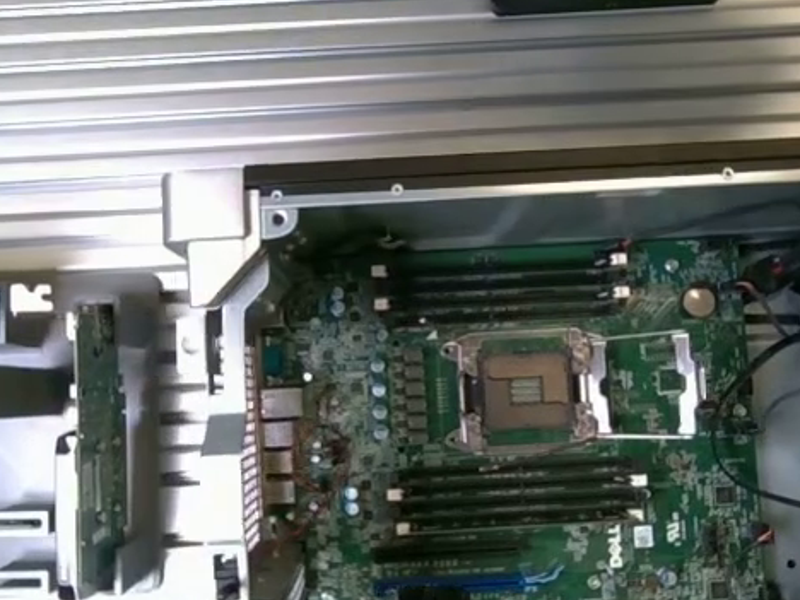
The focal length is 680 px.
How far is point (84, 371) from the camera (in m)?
0.364
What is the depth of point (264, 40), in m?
0.457
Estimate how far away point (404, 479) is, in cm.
41.3
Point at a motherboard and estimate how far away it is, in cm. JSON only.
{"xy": [549, 501], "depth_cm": 41.4}
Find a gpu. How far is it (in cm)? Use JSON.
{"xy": [93, 452], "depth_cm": 37.3}
